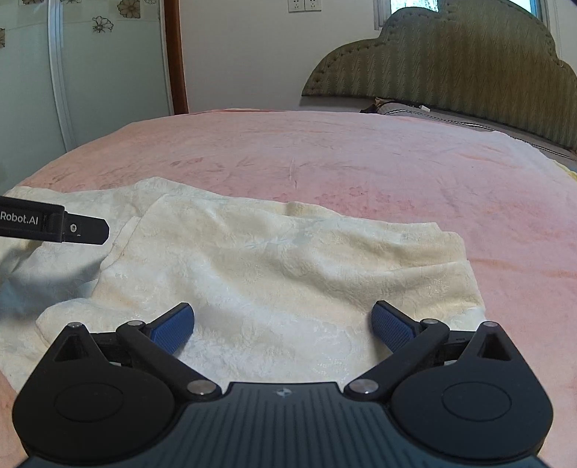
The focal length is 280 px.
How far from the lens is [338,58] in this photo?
115.0 centimetres

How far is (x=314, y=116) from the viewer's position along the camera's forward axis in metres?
0.63

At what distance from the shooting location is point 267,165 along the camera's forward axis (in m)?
0.37

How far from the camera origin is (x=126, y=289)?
13.9 cm

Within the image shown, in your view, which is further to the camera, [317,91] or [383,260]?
[317,91]

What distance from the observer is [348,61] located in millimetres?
1143

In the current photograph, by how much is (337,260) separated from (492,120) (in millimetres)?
1505

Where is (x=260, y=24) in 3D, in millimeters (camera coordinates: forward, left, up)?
(1149, 144, 1111)

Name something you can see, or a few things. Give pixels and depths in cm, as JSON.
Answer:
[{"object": "olive scalloped upholstered headboard", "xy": [453, 60], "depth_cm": 96.8}, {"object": "pants", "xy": [279, 259], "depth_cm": 14.9}]

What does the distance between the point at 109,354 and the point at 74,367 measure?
0.078ft

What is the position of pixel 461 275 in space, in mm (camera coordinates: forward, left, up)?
(132, -97, -23)

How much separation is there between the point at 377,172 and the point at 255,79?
128.3cm

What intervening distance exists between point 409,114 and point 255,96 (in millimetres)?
851

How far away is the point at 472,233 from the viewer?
224mm

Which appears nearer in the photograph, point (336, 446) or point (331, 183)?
point (336, 446)

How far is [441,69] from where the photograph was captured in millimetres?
1017

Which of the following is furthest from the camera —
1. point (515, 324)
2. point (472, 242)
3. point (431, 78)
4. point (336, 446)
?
point (431, 78)

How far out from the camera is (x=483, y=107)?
104.0 cm
